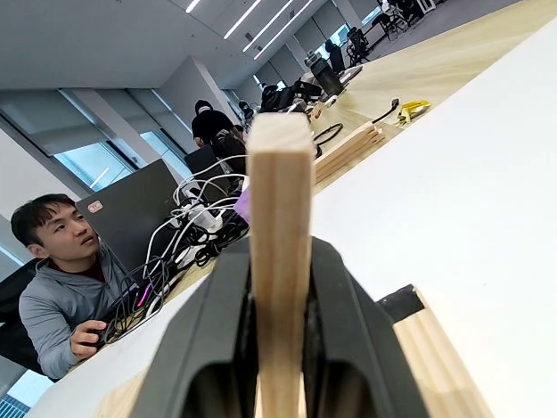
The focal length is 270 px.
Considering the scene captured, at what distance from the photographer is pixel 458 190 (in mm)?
200

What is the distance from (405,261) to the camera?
0.18 meters

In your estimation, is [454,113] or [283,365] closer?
[283,365]

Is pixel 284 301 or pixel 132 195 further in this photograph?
pixel 132 195

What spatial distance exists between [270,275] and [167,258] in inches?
24.13

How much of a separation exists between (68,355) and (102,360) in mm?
255

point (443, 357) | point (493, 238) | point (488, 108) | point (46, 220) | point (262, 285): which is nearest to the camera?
point (262, 285)

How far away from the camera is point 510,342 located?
4.20 inches

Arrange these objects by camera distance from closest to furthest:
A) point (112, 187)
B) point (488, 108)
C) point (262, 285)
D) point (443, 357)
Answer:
1. point (262, 285)
2. point (443, 357)
3. point (488, 108)
4. point (112, 187)

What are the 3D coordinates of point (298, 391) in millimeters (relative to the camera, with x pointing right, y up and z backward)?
(6, -56, -80)

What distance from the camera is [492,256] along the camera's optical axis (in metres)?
0.14

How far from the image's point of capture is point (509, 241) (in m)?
0.14

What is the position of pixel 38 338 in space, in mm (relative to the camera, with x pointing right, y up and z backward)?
(-730, -393, -801)

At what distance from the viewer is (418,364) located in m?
0.12

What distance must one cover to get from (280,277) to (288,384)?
0.128 ft

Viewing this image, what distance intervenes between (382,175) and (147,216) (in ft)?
2.12

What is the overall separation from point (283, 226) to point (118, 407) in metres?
0.28

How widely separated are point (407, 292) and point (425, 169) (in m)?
0.15

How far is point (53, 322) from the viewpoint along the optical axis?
32.99 inches

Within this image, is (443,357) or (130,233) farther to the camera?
(130,233)

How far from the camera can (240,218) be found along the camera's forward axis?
0.57 metres

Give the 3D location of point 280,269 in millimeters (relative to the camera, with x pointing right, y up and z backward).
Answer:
(0, -14, -64)

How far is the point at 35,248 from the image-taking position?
0.86 metres
